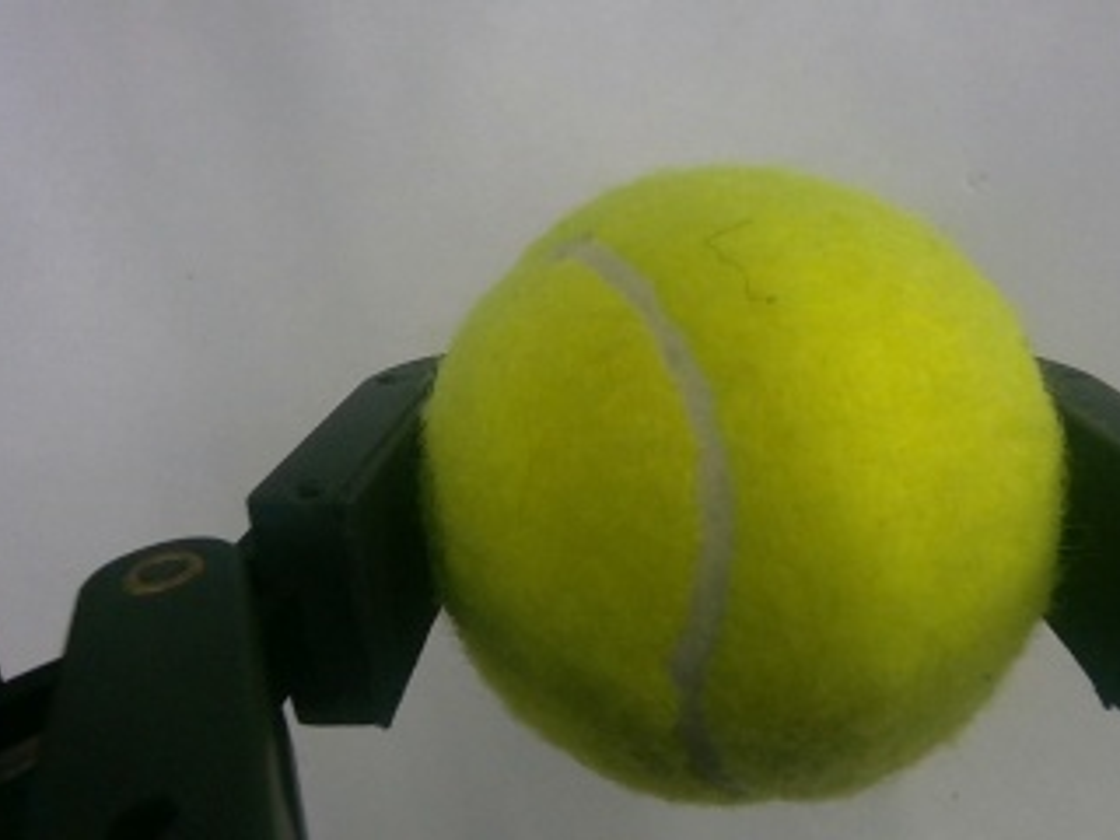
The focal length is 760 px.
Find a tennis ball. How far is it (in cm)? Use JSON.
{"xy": [743, 428], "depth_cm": 6.5}
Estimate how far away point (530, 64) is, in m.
0.180
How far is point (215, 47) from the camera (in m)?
0.181
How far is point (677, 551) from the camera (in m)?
0.064
